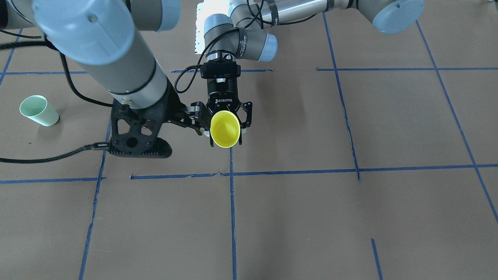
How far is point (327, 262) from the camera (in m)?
0.745
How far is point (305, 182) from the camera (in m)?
0.834
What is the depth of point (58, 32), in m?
0.235
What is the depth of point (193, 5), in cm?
112.3
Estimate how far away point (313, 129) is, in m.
0.914
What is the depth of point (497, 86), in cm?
102.4
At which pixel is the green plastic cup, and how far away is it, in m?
(36, 107), 0.853 m
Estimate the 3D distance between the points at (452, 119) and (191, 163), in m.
0.923
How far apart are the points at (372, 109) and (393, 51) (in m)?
0.301
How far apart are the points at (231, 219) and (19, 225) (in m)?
0.591
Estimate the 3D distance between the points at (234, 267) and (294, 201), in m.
0.252
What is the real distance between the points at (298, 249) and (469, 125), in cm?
76.3
